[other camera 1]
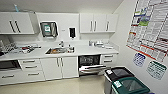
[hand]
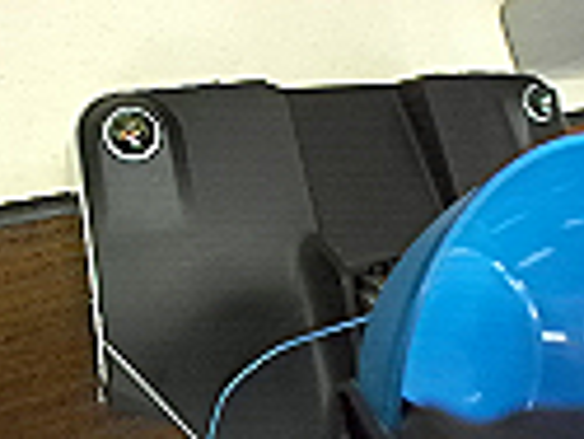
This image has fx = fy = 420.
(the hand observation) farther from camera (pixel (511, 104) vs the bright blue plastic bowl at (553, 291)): Pixel (511, 104).
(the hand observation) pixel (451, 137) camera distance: 546 millimeters.
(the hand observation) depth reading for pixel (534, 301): 195 millimeters.
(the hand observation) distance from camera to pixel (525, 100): 594 millimeters.
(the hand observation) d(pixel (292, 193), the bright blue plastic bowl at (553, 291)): 294 millimeters.
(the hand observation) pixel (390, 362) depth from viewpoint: 130 millimeters.
